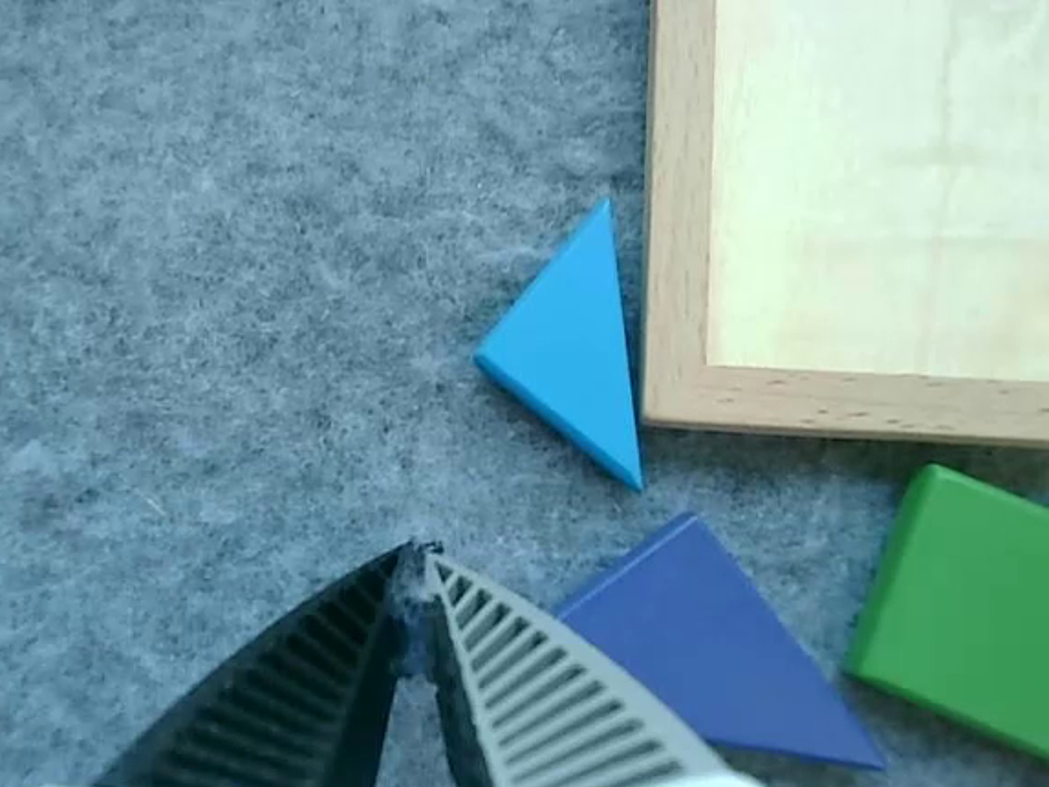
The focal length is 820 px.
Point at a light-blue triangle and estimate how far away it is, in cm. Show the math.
Pixel: (573, 348)
Opposite edges: (476, 360), (627, 344)
Span in the image = √((627 - 476)² + (360 - 344)²) = 152 px
Real span ≈ 2.3 cm
Distance = focal length × real span / span in the image = 820 × 2.3 / 152 = 12.4 cm
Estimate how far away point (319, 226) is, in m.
0.141
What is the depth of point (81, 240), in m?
0.144
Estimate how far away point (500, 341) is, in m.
0.128
